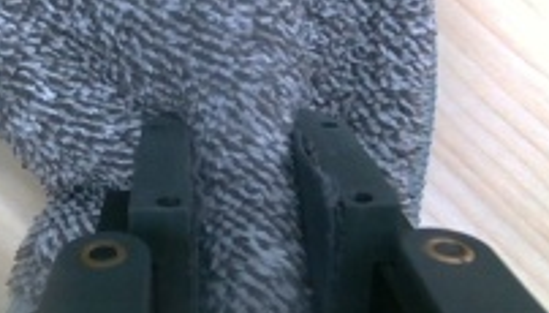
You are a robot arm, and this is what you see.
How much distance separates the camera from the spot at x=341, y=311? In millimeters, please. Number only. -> 81
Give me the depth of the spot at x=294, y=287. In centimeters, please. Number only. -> 8.8
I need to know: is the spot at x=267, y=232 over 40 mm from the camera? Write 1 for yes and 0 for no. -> 1
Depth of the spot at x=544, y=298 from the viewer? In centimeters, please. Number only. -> 15.2
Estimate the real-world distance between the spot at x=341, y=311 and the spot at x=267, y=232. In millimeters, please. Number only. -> 17
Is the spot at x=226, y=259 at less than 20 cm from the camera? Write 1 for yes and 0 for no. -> 1
